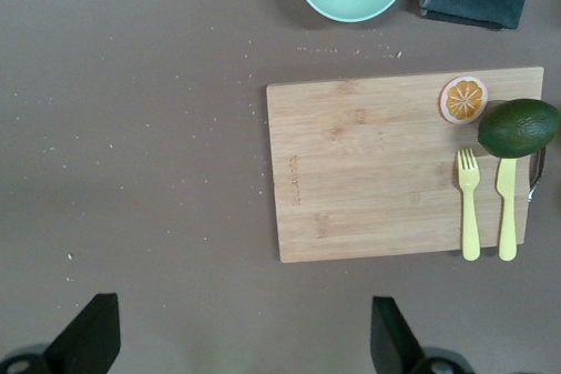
Counting only the direction the gripper points, the wooden cutting board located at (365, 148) is ahead of the jaw tips by 0.367 m.
Laterally, the wooden cutting board lies away from the gripper tips by 0.122 m right.
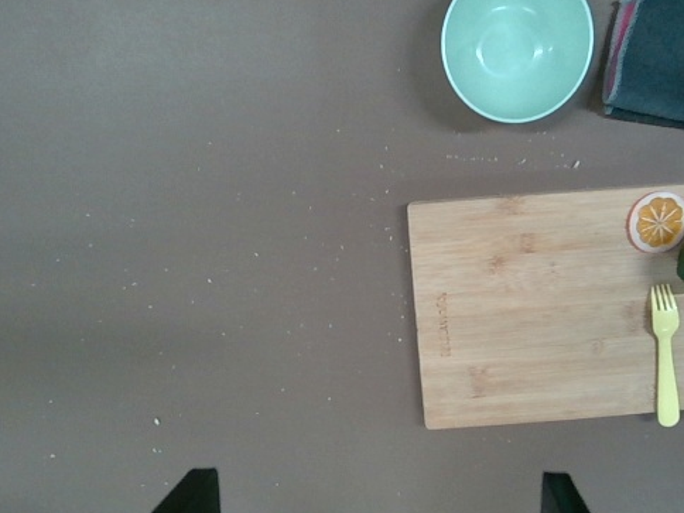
Counting only the direction the gripper points, the wooden cutting board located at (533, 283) is ahead of the jaw tips by 0.367 m.
Laterally, the wooden cutting board lies away from the gripper tips by 0.122 m right.
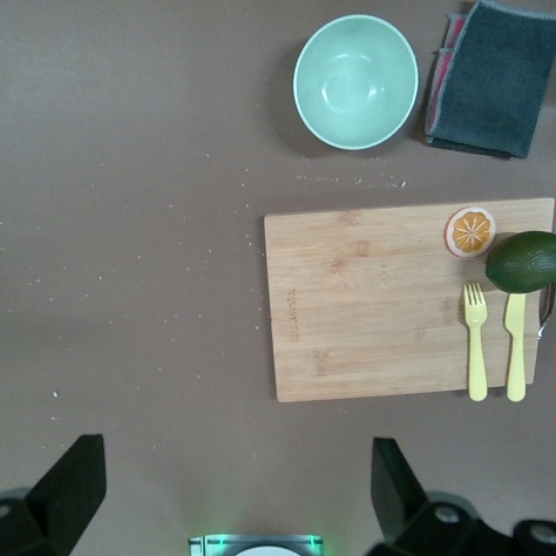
Counting only the direction the gripper points, the wooden cutting board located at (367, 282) is ahead of the jaw tips by 0.371 m.
Laterally, the wooden cutting board lies away from the gripper tips by 0.125 m right.
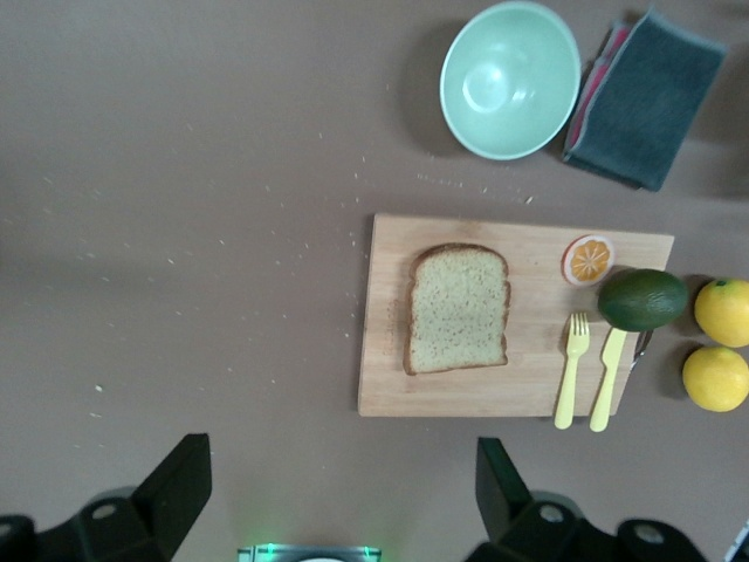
Counting only the direction the gripper points, the wooden cutting board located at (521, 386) is ahead of the jaw tips by 0.365 m.
Laterally, the yellow fork lies away from the gripper tips by 0.242 m right.
